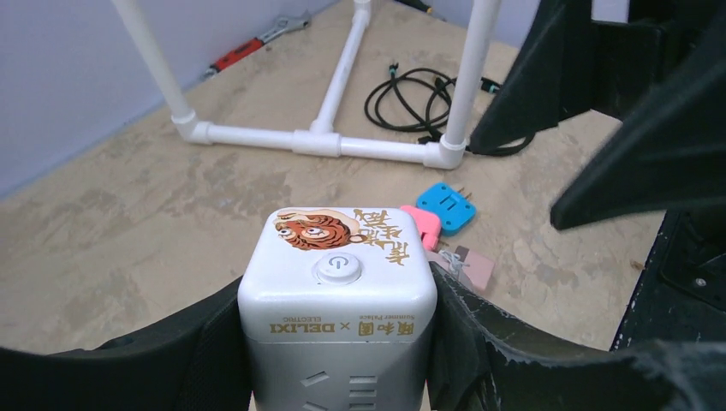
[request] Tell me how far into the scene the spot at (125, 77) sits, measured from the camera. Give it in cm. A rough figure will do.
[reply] It's roughly 57 centimetres from the lens.
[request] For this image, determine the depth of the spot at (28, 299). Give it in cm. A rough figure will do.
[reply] Its depth is about 41 centimetres.
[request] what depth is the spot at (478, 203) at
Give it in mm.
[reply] It's about 479 millimetres away.
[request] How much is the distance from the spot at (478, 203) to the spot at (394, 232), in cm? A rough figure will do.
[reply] My estimate is 38 centimetres.
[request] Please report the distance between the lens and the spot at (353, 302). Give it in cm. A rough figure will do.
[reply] I'd estimate 10 centimetres.
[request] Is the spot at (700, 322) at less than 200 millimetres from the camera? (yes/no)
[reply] No
